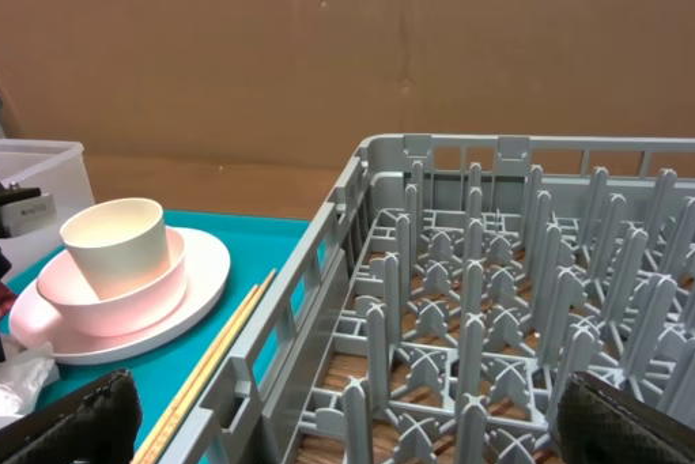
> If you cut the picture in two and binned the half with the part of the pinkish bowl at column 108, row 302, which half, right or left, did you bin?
Left.
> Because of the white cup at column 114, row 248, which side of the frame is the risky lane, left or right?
Left.
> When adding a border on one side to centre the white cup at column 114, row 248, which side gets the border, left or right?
Left.
